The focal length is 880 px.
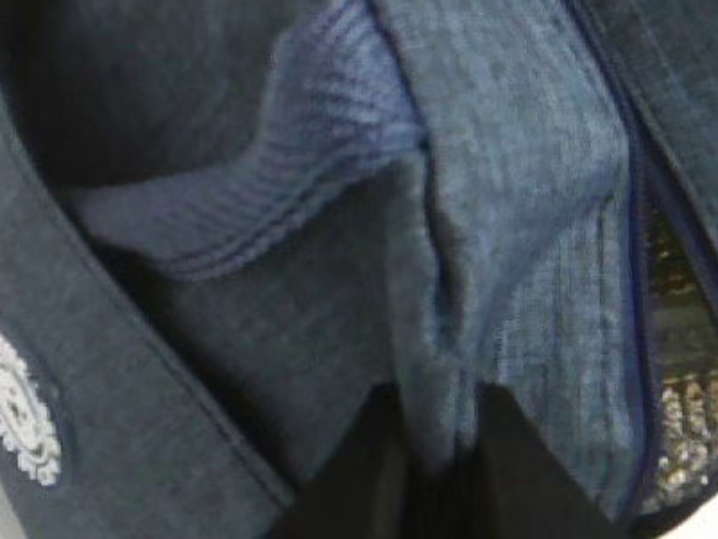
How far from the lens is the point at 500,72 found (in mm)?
104

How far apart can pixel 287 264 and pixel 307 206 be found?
0.01m

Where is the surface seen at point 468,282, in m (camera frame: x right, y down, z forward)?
(0.012, 0.001, 0.093)

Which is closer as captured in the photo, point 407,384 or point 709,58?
point 407,384

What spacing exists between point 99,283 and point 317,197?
52mm

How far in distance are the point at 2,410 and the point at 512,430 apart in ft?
0.39

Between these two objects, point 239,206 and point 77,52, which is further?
point 77,52

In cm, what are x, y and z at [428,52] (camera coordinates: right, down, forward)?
(0.8, -2.4, 9.7)

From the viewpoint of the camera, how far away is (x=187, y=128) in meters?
0.13

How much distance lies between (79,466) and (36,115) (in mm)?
61

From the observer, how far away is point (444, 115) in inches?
3.75

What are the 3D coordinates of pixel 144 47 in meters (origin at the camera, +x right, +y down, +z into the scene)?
(-0.033, -0.034, 0.136)

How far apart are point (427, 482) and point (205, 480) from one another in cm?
4.7

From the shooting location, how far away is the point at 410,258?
0.09 m

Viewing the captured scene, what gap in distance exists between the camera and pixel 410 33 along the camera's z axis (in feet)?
0.32

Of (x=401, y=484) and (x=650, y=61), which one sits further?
(x=650, y=61)

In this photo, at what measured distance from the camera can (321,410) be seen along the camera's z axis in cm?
11.4

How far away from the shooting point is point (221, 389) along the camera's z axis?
129 millimetres

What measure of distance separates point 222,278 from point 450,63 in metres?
0.04

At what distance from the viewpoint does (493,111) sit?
0.10 metres

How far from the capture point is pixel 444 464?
0.312 feet
